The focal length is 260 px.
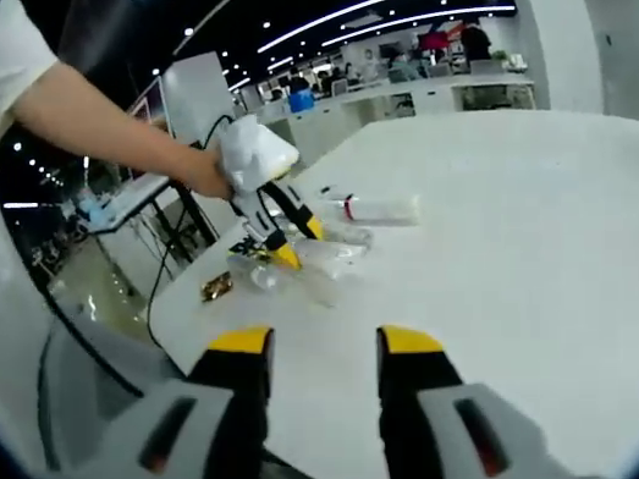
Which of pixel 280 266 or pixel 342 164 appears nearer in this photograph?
pixel 280 266

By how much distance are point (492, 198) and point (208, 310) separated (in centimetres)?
49.8

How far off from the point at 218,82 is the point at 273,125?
1656 mm

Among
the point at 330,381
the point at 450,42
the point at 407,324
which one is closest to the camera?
the point at 330,381

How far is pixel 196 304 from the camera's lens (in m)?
0.390

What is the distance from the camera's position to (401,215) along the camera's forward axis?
389 mm

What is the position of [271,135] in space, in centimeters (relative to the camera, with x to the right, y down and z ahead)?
(-5.1, -11.0, 25.2)

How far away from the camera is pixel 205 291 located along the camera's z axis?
41.1 cm

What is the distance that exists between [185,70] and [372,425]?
517.4cm

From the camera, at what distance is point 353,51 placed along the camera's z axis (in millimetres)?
4537

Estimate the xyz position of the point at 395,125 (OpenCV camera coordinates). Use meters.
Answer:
(0.308, -0.458, 0.932)

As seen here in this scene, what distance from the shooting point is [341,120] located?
277.8 cm

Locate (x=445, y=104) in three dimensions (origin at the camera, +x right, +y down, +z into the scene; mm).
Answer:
(1194, -1246, 1960)

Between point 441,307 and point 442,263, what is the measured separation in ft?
0.226

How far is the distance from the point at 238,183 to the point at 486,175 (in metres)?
0.451

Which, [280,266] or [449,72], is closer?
[280,266]

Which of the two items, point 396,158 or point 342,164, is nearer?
point 396,158

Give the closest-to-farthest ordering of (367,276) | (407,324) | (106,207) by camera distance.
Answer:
(407,324) < (367,276) < (106,207)

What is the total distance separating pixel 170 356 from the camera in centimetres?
30.2

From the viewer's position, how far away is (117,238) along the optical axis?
4.637ft

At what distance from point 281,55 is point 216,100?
86.59 inches

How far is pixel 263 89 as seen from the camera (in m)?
4.868

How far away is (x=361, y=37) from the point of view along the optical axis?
4263 mm
